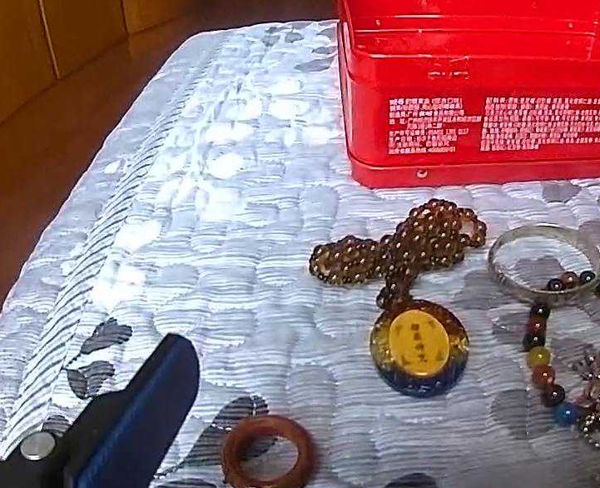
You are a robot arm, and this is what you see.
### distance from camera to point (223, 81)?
34.9 cm.

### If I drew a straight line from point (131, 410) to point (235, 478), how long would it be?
6.8 cm.

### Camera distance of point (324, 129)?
29.0 cm.

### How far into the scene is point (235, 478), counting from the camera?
14.1 cm.

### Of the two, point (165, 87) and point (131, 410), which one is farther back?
Point (165, 87).

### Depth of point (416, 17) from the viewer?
39.3 cm.

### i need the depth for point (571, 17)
37.9 cm.

